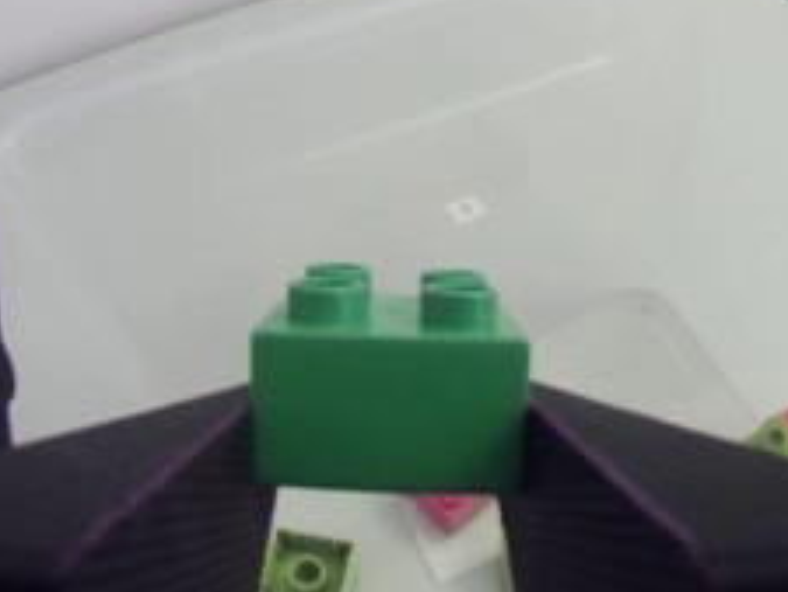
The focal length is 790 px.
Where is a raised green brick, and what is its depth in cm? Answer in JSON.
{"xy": [390, 376], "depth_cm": 9.4}
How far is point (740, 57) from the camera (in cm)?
28.2
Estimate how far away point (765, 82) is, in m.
0.276
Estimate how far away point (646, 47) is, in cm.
28.6
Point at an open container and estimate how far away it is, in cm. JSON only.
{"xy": [702, 71], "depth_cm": 29.8}
